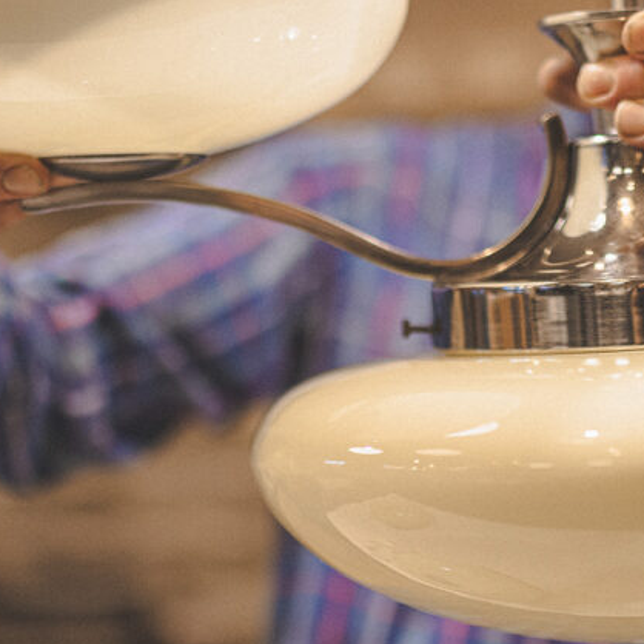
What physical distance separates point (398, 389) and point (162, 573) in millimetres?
2008

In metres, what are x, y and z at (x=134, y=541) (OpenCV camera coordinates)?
(-0.31, 0.37, 2.25)

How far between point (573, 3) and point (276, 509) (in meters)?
1.94

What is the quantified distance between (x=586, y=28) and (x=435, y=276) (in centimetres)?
7

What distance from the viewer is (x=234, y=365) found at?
108cm

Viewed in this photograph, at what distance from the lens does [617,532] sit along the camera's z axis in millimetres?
268

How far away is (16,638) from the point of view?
2.28 meters

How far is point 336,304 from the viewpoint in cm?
110

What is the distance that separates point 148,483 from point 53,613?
0.91 ft

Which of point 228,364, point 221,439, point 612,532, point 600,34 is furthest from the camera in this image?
point 221,439

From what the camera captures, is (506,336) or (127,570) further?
(127,570)

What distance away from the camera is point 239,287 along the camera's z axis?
1065 millimetres

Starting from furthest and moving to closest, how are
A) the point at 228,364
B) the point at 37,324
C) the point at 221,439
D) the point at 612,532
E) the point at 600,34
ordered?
the point at 221,439, the point at 228,364, the point at 37,324, the point at 600,34, the point at 612,532

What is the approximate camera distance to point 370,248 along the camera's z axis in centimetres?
33

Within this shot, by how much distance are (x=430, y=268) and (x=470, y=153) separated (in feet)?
2.71

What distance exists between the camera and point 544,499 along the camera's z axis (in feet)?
0.88

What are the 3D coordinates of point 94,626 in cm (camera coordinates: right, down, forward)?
(-38, 51, 225)

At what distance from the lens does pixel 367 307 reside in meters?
1.07

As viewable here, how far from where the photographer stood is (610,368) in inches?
11.1

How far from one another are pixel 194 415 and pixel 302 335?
0.12m

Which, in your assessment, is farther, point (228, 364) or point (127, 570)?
point (127, 570)

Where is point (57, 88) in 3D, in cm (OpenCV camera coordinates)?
(-5, -5, 28)

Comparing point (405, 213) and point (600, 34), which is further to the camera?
point (405, 213)
